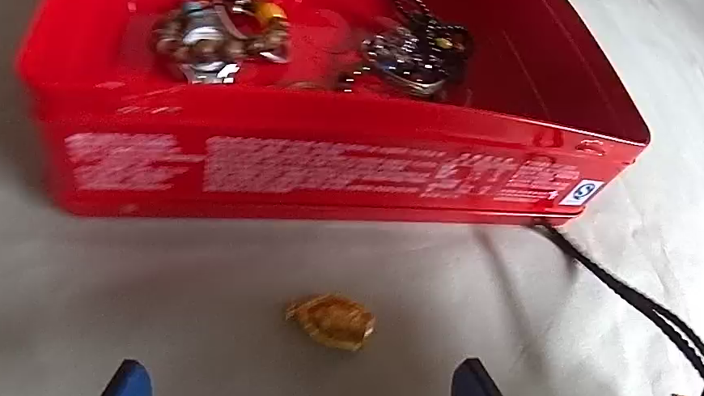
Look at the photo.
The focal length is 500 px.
Prompt: For the small amber pendant at (330,321) to reach the location of the tin at (324,174), what distances along the camera's left/right, up/down and forward/back are needed? No need to be exact.
Response: left: 0 inches, up: 2 inches and forward: 0 inches

Prompt: Is the small amber pendant narrow enough relative to a 0.3 inches gripper opening?
Response: no

